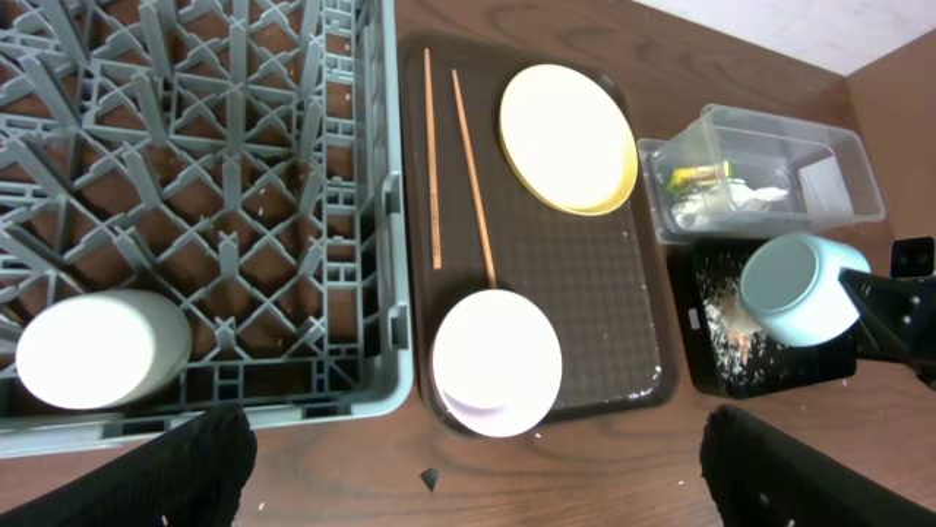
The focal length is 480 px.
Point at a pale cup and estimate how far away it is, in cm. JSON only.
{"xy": [95, 349], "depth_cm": 23.8}
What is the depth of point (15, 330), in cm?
29.5
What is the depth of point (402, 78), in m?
0.48
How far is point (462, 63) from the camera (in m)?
0.51
